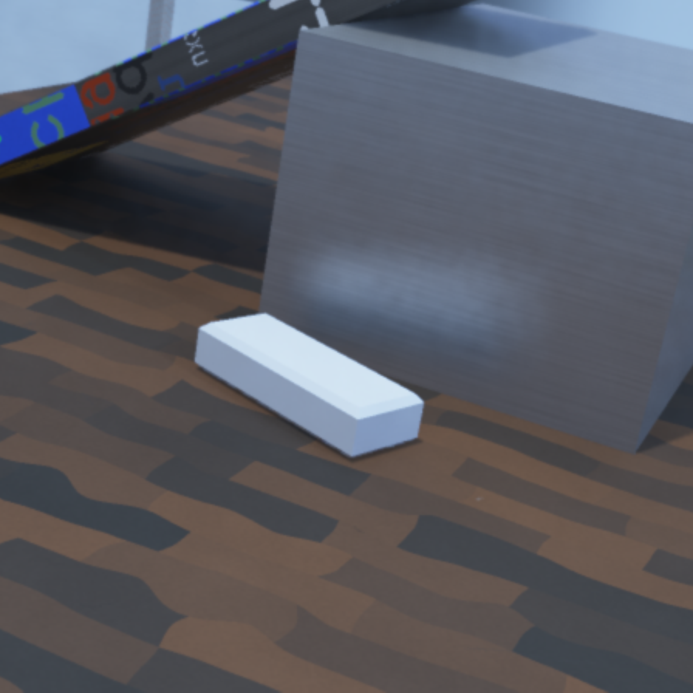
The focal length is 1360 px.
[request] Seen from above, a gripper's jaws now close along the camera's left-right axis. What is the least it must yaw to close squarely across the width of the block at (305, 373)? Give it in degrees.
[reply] 47°
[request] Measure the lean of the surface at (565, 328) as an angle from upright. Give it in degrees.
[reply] 0°
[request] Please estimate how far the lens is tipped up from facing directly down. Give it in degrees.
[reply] 69°
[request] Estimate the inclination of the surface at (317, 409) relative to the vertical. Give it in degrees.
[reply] 0°
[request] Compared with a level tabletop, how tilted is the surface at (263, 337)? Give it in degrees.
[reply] 0°
